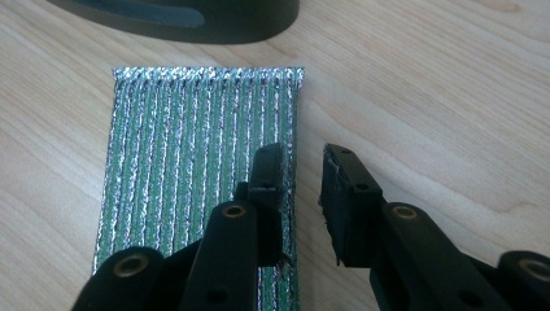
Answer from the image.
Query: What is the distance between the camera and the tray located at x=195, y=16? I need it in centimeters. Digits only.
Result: 14.0
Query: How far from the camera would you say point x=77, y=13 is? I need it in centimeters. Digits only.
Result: 15.6
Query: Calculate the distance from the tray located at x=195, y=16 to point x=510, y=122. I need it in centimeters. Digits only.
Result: 16.9
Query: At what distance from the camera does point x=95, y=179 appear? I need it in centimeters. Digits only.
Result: 13.8
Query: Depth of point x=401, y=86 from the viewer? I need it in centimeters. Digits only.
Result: 14.8
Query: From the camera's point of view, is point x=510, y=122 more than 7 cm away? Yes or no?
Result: yes
